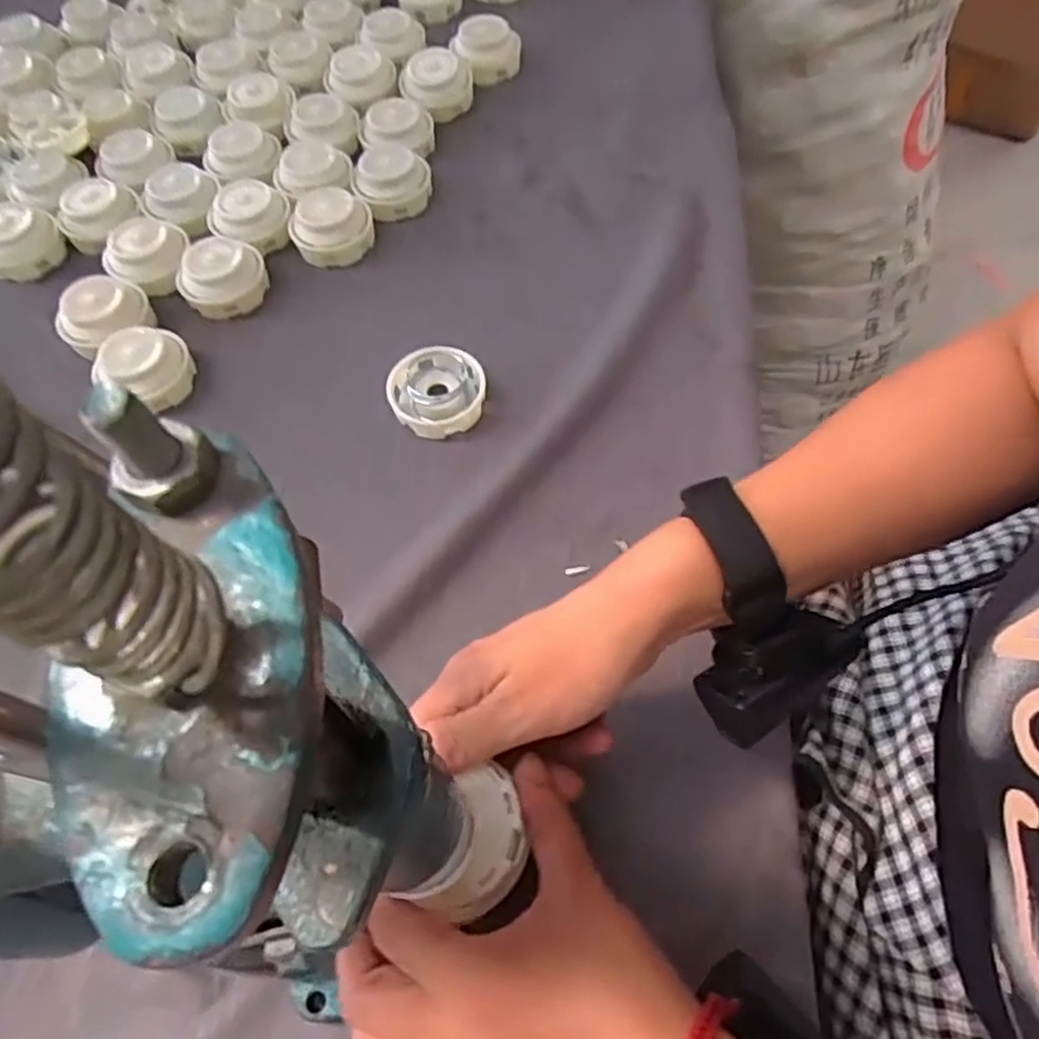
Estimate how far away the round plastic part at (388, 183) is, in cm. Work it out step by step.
Edges: (353, 185), (432, 185)
True size: about 6.3 cm
Size in the image = 432 - 353 = 79 px
Focal length: about 740 px
Depth = focal length * true size / size in the image = 740 * 6.3 / 79 = 59.0 cm
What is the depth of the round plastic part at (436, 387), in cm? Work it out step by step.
Edges: (385, 392), (486, 392)
True size: about 6.7 cm
Size in the image = 486 - 385 = 101 px
Depth = focal length * true size / size in the image = 740 * 6.7 / 101 = 49.1 cm
